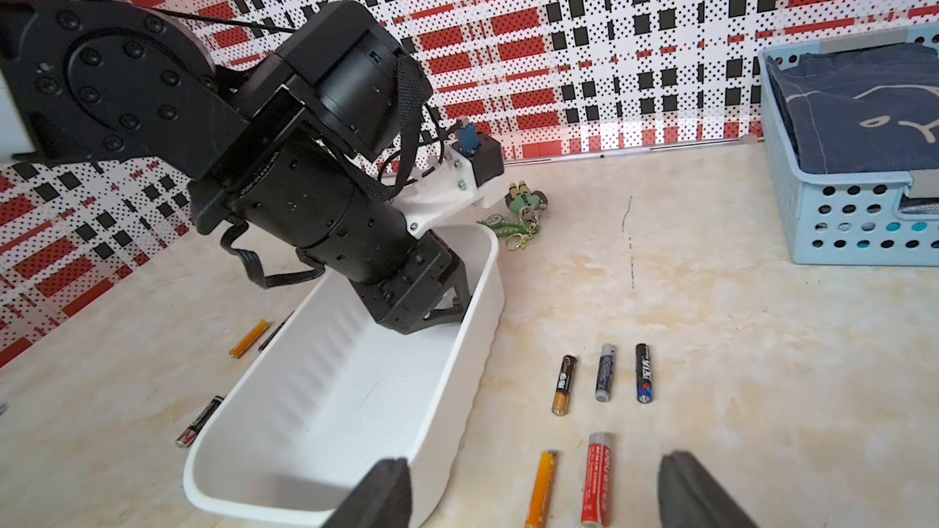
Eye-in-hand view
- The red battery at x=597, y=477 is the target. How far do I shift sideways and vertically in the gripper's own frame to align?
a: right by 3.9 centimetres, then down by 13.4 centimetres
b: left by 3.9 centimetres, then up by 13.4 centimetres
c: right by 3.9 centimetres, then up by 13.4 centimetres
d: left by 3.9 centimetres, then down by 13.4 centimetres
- a
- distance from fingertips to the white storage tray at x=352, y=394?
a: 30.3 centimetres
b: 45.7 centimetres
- a
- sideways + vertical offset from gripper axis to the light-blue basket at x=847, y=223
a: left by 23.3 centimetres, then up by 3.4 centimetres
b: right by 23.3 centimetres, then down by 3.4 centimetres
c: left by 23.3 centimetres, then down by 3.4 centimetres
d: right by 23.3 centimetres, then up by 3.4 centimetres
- b
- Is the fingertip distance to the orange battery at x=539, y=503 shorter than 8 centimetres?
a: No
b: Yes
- a
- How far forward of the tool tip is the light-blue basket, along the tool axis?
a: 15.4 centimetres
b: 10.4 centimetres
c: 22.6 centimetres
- c
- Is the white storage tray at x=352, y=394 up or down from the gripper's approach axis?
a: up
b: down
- b
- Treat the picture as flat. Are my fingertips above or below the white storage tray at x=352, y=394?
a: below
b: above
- a
